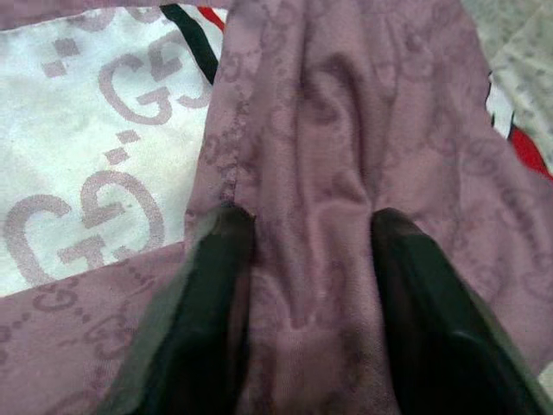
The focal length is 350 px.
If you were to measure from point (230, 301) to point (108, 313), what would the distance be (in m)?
0.042

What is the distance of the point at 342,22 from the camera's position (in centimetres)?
11.2

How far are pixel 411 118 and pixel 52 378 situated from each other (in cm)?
12.5

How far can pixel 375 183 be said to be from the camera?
10.8 cm

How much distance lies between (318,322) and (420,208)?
5.4 cm

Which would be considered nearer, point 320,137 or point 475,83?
point 320,137

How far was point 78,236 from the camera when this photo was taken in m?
0.094

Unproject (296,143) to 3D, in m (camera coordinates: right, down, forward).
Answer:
(0.006, -0.018, 0.108)

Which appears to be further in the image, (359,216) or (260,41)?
(260,41)

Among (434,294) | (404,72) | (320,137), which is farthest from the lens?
(404,72)

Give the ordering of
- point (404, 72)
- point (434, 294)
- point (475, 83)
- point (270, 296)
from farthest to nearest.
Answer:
1. point (475, 83)
2. point (404, 72)
3. point (270, 296)
4. point (434, 294)

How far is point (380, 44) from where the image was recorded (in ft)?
0.409

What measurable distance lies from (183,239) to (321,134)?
0.168ft

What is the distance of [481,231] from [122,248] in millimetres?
116

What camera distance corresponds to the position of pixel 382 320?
7.5 centimetres

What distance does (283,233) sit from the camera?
0.298 ft

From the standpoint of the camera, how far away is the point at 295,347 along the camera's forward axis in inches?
3.12

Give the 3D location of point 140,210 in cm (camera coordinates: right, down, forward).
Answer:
(-3.9, 0.2, 10.1)

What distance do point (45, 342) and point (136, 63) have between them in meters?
0.088

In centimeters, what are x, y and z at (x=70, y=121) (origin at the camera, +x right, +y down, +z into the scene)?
(-6.1, -2.5, 10.5)

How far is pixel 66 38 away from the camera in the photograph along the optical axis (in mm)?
117

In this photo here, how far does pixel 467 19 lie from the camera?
204 mm
